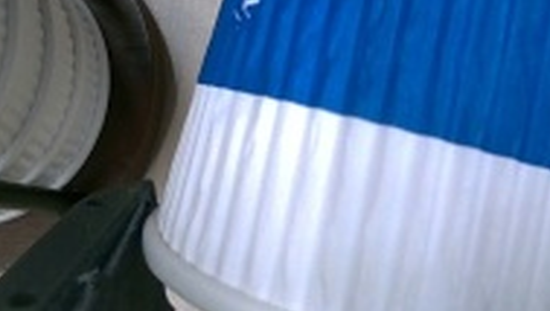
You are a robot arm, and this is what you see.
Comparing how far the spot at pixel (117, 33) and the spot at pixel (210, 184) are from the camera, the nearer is the spot at pixel (210, 184).
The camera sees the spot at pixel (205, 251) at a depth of 65 millimeters.
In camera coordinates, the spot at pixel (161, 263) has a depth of 70 millimeters.
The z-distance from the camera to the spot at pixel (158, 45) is 189 millimeters.
